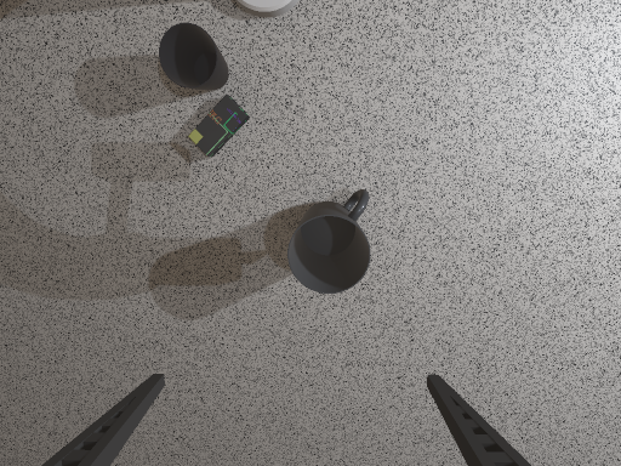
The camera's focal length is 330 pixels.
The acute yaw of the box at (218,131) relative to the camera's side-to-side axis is 43°.
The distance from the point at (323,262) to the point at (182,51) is 27.9 cm.
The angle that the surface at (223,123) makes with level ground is 0°.
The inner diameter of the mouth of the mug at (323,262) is 7.8 cm.
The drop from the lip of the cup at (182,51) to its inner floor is 6.5 cm.
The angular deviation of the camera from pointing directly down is 15°.
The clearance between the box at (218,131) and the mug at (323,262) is 12.7 cm.
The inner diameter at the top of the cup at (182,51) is 5.5 cm.
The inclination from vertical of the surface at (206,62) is 90°.
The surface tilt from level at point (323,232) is 0°.
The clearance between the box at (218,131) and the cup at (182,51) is 1.1 cm.
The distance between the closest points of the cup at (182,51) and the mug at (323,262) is 16.4 cm.
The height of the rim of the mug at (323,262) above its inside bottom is 10.3 cm.
